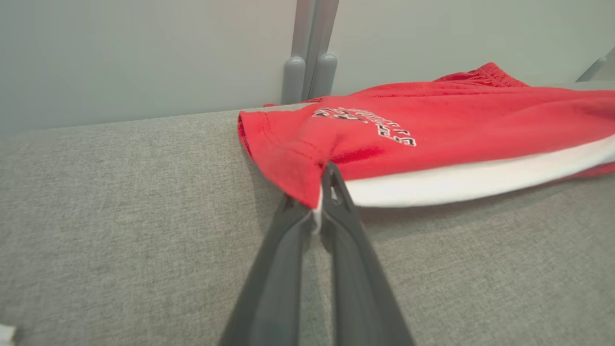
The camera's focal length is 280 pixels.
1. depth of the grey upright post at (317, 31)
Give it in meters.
Roughly 0.460 meters
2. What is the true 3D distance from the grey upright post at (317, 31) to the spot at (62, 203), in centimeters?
Roughly 43.7 centimeters
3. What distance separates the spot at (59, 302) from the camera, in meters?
Roughly 0.111 meters
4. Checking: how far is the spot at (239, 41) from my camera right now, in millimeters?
Roughly 423 millimeters
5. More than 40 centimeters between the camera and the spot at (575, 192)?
No
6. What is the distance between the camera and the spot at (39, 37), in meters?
Roughly 0.329 meters
